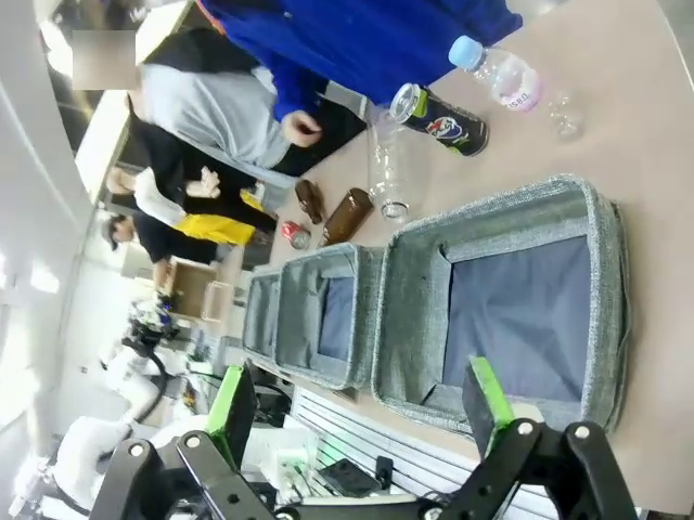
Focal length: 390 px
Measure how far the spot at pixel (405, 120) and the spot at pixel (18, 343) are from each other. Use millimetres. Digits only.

4420

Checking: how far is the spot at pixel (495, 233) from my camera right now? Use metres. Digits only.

0.438

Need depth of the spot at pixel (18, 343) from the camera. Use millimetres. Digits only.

3006

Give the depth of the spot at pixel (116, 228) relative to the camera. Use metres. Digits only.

2.330

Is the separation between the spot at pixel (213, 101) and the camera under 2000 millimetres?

Yes.

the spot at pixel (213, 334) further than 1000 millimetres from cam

Yes.

